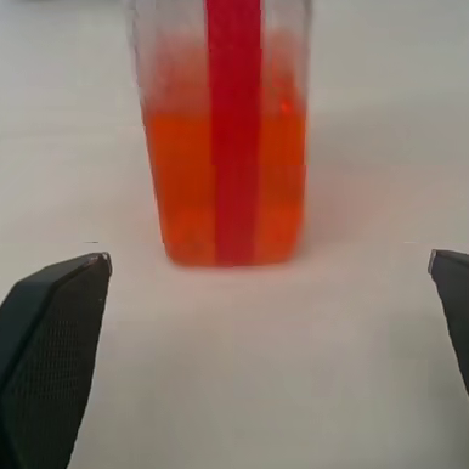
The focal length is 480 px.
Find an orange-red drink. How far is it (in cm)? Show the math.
Position in the image: (230, 188)
Opposite edges: (141, 99), (305, 99)
Apparent size = 305 - 141 = 164 px
True size ≈ 4.0 cm
Depth = focal length × true size / apparent size = 480 × 4.0 / 164 = 11.7 cm
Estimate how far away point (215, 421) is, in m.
0.101
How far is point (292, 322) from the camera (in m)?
0.125
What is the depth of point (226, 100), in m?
0.113
